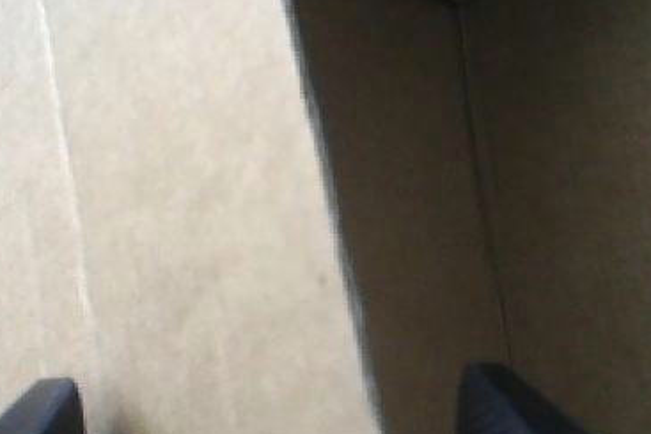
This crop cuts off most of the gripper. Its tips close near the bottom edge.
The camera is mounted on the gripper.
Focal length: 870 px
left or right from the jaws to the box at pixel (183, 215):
Left
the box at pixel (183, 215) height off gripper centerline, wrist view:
Up: 0.03 metres
